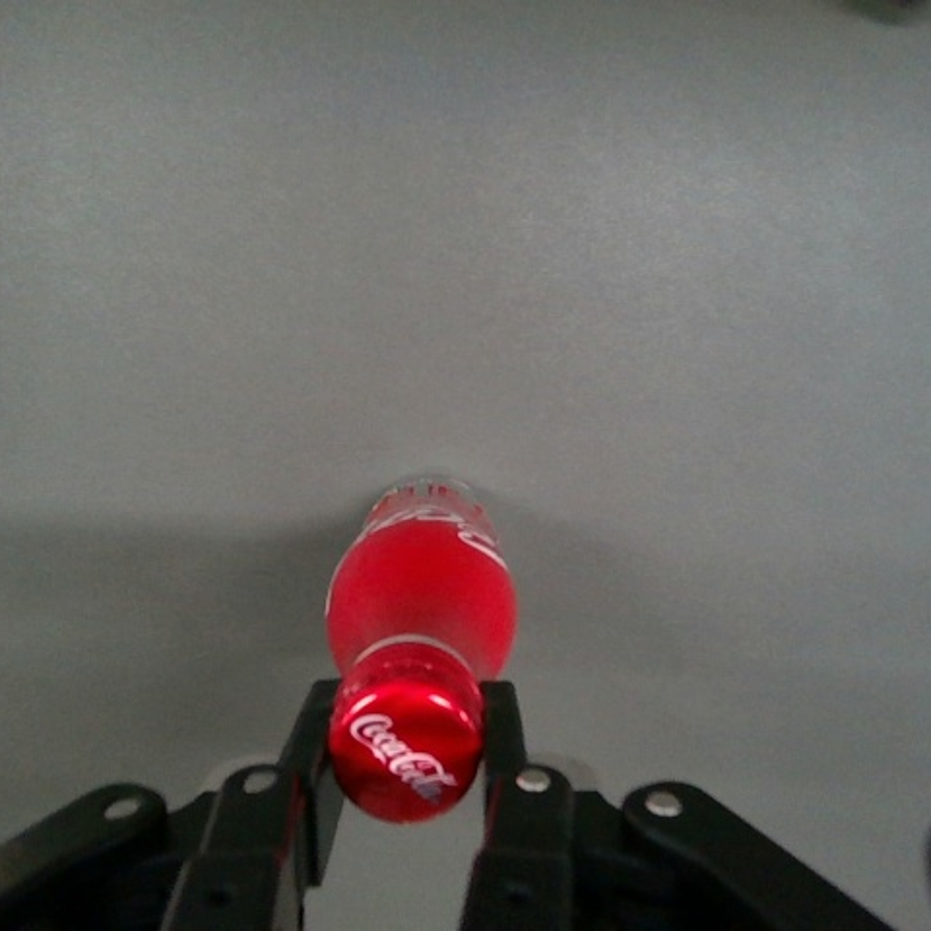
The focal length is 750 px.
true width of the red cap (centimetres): 2.5
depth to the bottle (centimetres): 16.8
